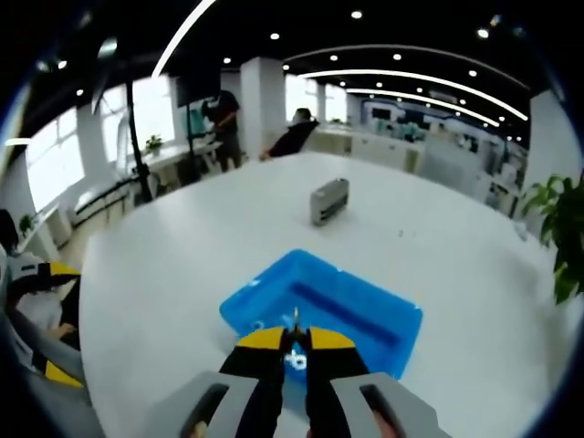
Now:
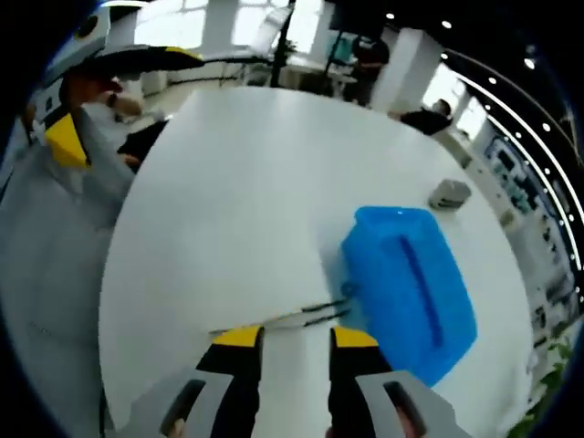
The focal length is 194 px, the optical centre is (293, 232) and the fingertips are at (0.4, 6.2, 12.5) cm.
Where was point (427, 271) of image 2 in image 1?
[334, 296]
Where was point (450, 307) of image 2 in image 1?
[376, 310]
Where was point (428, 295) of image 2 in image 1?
[350, 314]
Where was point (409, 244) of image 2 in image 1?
[302, 284]
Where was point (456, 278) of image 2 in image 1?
[361, 286]
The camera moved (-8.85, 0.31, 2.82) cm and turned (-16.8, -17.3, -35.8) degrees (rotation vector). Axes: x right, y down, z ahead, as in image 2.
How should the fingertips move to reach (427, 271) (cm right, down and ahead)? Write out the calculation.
Same point in image 1: (334, 296)
Lens distortion: too large to triangulate
Estimated depth ≈ 19.4 cm
Right of the camera ≈ 16.5 cm
Down from the camera ≈ 4.8 cm
Offset = (right, down, depth) - fingertips = (16.5, 4.8, 19.4) - (0.4, 6.2, 12.5) = (16.1, -1.4, 6.9) cm
Between the fingers? no
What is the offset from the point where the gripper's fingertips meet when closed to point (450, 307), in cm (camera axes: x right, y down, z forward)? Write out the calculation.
Same point in image 1: (376, 310)
Lens distortion: too large to triangulate
Estimated depth ≈ 15.6 cm
Right of the camera ≈ 18.0 cm
Down from the camera ≈ 8.6 cm
Offset = (right, down, depth) - fingertips = (18.0, 8.6, 15.6) - (0.4, 6.2, 12.5) = (17.6, 2.4, 3.1) cm
Between the fingers? no
